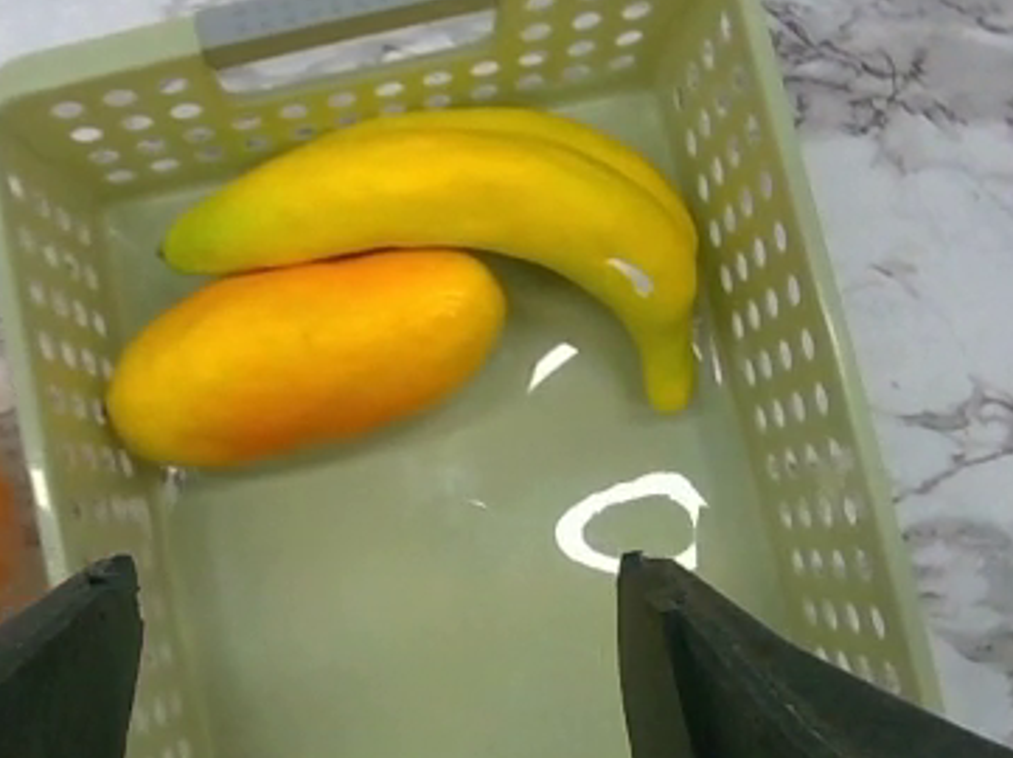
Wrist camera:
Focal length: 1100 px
Operator: How long is the yellow-orange fruit seen at (301, 355), as best you can tell?
Robot: 11.5 centimetres
Operator: Could you tell me the width of the yellow-orange fruit seen at (301, 355)?
Robot: 5.0 centimetres
Operator: What is the depth value of the yellow-orange fruit seen at (301, 355)?
Robot: 30.3 centimetres
